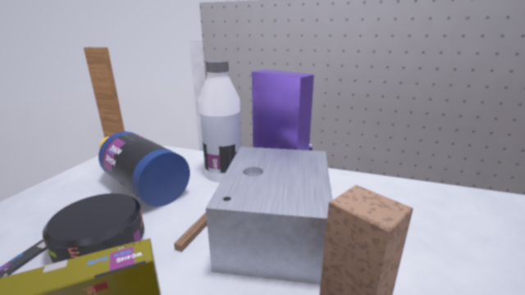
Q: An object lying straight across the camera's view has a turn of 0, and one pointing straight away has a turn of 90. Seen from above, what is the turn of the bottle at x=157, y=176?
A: 42°.
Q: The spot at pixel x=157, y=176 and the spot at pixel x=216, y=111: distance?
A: 109 mm.
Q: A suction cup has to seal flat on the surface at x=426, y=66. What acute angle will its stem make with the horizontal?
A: 0°.
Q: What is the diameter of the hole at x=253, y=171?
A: 21 mm.
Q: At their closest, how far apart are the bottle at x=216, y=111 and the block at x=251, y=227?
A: 40 mm.
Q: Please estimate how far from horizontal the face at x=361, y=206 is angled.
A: 0°.
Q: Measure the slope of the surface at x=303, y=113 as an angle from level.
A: 90°.
